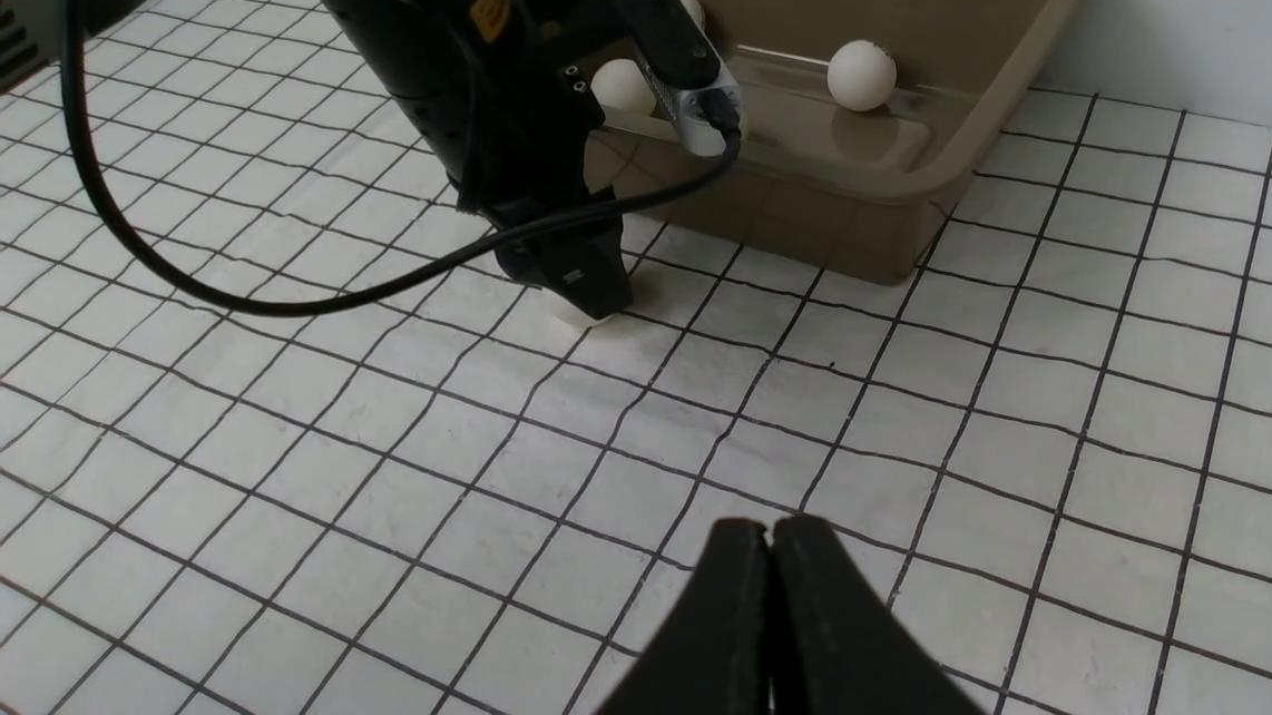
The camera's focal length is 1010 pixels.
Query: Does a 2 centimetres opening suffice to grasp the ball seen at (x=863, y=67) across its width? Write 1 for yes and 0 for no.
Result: 0
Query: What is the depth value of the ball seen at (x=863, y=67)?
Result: 59.3 centimetres
